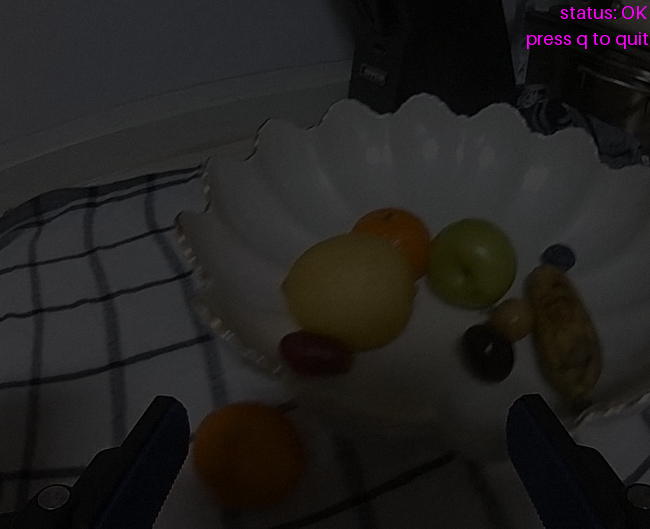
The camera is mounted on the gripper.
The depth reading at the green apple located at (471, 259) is 230mm.
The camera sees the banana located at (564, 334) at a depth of 200mm.
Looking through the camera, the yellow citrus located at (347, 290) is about 207mm away.
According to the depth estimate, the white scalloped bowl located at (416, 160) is 341mm from the camera.
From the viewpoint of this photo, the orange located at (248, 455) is 166mm away.
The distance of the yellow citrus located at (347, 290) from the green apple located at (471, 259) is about 70mm.
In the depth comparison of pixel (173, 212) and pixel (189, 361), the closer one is pixel (189, 361).
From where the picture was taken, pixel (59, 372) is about 238mm away.
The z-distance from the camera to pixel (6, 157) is 376mm.
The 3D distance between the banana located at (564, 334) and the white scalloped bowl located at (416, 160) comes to 185mm.
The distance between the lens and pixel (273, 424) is 176mm.
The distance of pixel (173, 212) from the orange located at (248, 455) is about 245mm.
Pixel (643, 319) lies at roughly 205mm from the camera.
